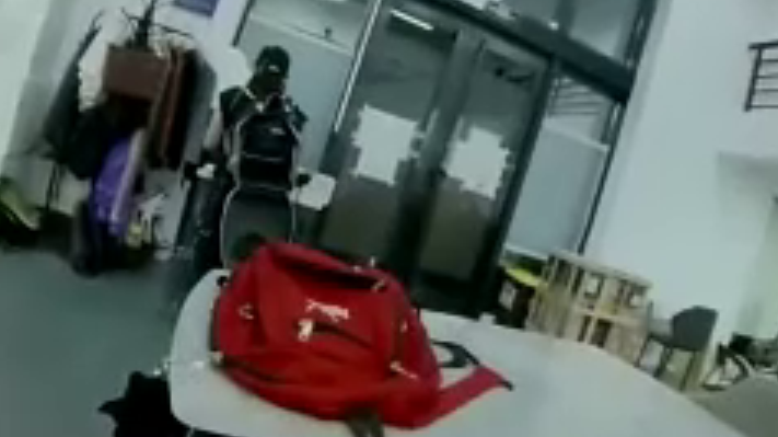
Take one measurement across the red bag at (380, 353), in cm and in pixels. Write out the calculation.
Physical size ≈ 48.4 cm
Opposite edges: (218, 302), (487, 388)
Apparent size = √((487 − 218)² + (388 − 302)²) = 282 px
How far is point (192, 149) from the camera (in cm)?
289.9
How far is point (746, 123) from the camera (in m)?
4.79
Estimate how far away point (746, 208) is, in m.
5.14
